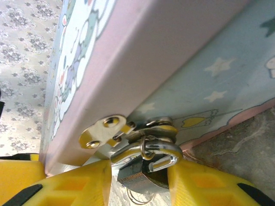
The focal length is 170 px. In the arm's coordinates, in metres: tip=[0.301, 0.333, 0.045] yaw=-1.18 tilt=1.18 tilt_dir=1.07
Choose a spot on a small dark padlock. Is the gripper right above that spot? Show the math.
Small dark padlock: at (142, 180)
Where the gripper would land: (140, 166)
Gap right in the image ≈ 0.001 m
Gap up in the image ≈ -0.008 m
Image right, in the arm's axes = (cos(yaw), sin(yaw)) = (cos(-1.18), sin(-1.18)) = (0.381, -0.925)
Image up, in the arm's axes = (-sin(yaw), cos(yaw)) = (0.925, 0.381)
Move = gap right × image right + gap up × image up = 0.001 × (0.381, -0.925) + (-0.008) × (0.925, 0.381) = (-0.007, -0.004) m
Goal = tip + move = (0.301, 0.333) + (-0.007, -0.004) = (0.294, 0.329) m
Distance to move = √((-0.007)² + (-0.004)²) = 0.008 m
Lined up (within 0.02 m)? 0.008 < 0.02, so yes
